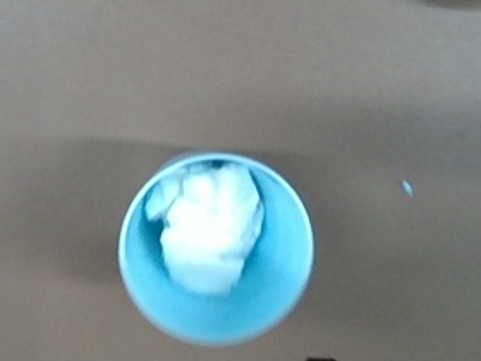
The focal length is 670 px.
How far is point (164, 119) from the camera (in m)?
0.34
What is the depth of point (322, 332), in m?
0.36
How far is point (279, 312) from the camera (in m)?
0.28
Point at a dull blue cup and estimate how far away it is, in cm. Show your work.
Pixel: (275, 275)
Edges: (119, 249), (313, 249)
Size in the image = 313 - 119 = 194 px
Actual size: about 8.5 cm
Depth = focal length * actual size / size in the image = 670 * 8.5 / 194 = 29.4 cm
